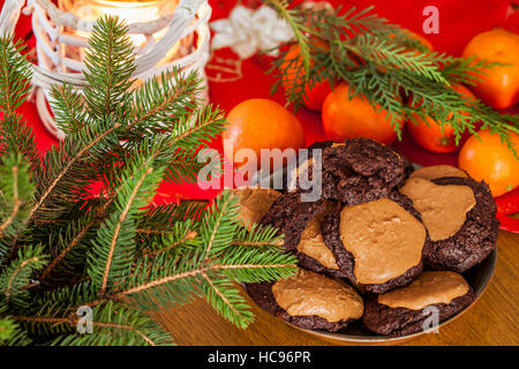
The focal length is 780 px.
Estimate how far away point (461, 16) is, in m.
0.822
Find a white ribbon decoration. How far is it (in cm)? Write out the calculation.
Pixel: (250, 31)
Edge pixels: (212, 37), (291, 29)
Size in the image = √((291 − 212)² + (37 − 29)²) = 79 px
Actual size ≈ 7.9 cm
Depth = focal length × actual size ÷ size in the image = 780 × 7.9 ÷ 79 = 78.0 cm
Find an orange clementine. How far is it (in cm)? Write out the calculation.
Pixel: (261, 128)
Edge pixels: (224, 130), (301, 126)
Size in the image = √((301 − 224)² + (130 − 126)²) = 77 px
Actual size ≈ 6.3 cm
Depth = focal length × actual size ÷ size in the image = 780 × 6.3 ÷ 77 = 63.8 cm
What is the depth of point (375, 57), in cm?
64.4
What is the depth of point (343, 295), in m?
0.500
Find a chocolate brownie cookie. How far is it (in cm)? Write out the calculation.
Pixel: (309, 301)
Edge pixels: (247, 292), (362, 309)
Size in the image = √((362 − 247)² + (309 − 292)²) = 116 px
Actual size ≈ 7.4 cm
Depth = focal length × actual size ÷ size in the image = 780 × 7.4 ÷ 116 = 49.8 cm
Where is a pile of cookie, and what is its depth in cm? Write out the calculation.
Pixel: (376, 242)
Edge pixels: (247, 286), (498, 224)
Size in the image = √((498 − 247)² + (286 − 224)²) = 259 px
Actual size ≈ 16.9 cm
Depth = focal length × actual size ÷ size in the image = 780 × 16.9 ÷ 259 = 50.9 cm
